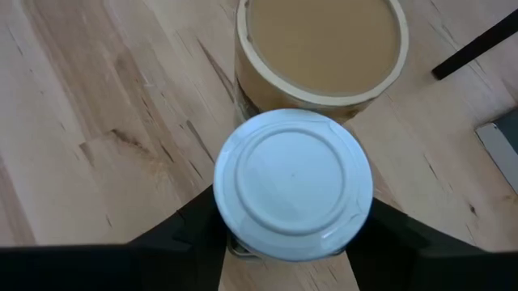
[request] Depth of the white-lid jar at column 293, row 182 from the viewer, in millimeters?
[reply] The depth is 71 millimeters.
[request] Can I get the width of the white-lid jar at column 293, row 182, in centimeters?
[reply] Around 4.5 centimeters across.
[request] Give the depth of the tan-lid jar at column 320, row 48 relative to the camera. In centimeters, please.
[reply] Its depth is about 8.7 centimeters.
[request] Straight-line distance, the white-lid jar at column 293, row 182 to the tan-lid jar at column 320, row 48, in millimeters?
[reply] The distance is about 46 millimeters.
